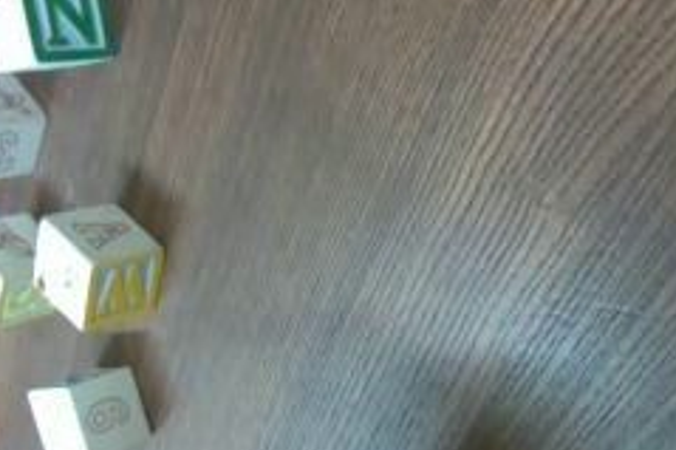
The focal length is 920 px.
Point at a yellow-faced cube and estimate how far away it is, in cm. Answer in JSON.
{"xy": [97, 267], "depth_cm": 30.4}
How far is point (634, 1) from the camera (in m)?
0.199
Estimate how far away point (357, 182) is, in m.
0.261
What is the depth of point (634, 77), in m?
0.204
